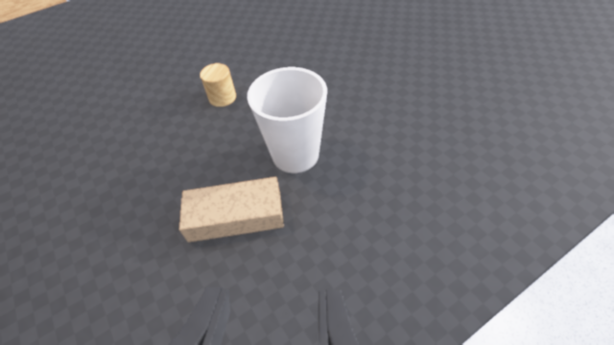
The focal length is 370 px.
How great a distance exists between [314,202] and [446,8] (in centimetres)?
42.8

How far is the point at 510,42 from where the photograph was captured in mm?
531

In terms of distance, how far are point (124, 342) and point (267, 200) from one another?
0.562 ft

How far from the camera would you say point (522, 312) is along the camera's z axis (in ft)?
3.25

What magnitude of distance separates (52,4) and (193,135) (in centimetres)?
143.5

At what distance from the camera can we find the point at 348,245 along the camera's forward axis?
0.35 meters

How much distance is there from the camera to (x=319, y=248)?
1.158ft

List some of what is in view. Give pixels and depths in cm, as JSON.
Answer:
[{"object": "cup", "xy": [289, 101], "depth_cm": 40.1}, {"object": "box", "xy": [230, 209], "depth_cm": 35.4}, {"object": "cylinder", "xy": [218, 84], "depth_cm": 45.7}]

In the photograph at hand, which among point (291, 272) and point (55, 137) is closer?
point (291, 272)

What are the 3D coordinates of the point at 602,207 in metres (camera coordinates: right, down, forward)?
(0.291, 0.034, 0.361)

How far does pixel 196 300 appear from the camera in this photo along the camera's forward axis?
33.0 centimetres

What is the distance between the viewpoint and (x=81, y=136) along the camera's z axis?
0.47m

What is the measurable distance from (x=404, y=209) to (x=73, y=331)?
1.062 ft

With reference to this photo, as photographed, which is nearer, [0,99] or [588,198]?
[588,198]

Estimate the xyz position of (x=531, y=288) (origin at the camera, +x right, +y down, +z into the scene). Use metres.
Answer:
(0.629, 0.326, 1.026)

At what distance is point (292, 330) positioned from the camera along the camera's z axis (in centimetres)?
30.9

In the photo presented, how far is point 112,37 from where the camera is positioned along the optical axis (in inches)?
23.81

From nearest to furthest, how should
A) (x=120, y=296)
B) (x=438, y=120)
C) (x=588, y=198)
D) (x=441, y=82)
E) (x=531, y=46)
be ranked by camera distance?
(x=120, y=296)
(x=588, y=198)
(x=438, y=120)
(x=441, y=82)
(x=531, y=46)
